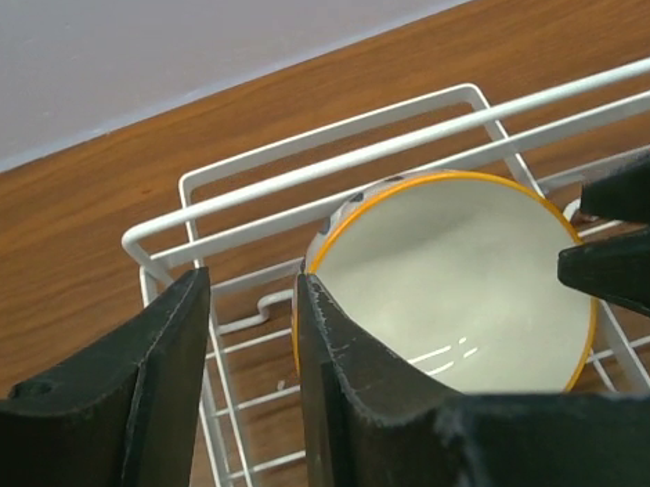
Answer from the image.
Compared with the spot now at the image centre, does the dish rack near <504, 147> slip out of the picture earlier or later when the camera turns left?
earlier
If this photo were printed on thin paper and viewed from the front, which side would the dish rack near <504, 147> be on, right or left?
right
